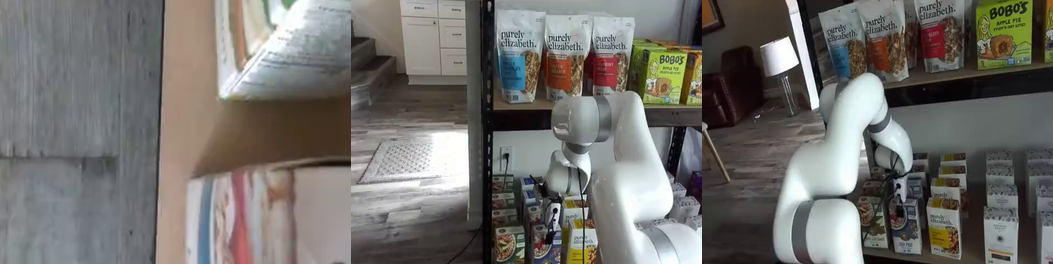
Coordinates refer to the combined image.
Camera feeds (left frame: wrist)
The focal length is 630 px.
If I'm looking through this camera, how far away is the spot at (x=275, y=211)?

12.6 centimetres

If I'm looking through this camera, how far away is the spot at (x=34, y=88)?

41.1 centimetres

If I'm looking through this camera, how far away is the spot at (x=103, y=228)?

40.2 centimetres

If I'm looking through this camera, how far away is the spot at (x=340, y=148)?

32.5 centimetres

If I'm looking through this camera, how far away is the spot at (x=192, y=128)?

32.9 centimetres

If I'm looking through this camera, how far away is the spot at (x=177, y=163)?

32.8 centimetres

